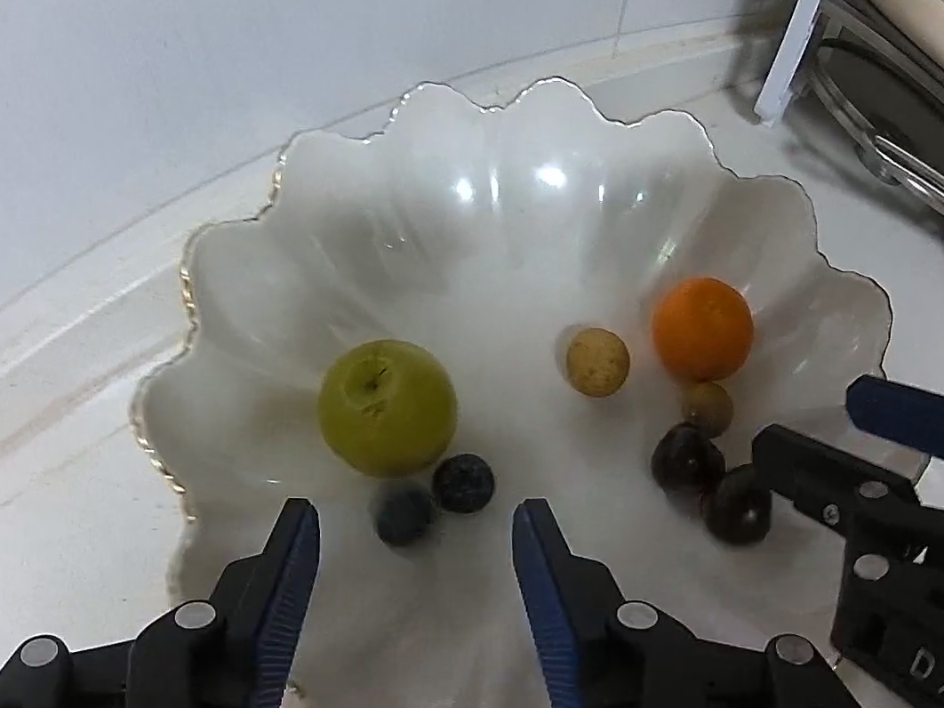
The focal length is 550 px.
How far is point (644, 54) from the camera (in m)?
0.284
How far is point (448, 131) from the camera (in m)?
0.226
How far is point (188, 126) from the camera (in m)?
0.186
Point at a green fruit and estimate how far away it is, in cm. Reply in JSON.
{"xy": [388, 398], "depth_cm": 17.4}
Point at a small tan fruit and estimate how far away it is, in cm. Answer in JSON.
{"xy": [596, 358], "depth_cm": 20.5}
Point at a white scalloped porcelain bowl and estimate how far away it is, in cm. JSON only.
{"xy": [473, 233], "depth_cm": 24.6}
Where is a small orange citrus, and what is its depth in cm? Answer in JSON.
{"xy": [705, 317], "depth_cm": 19.6}
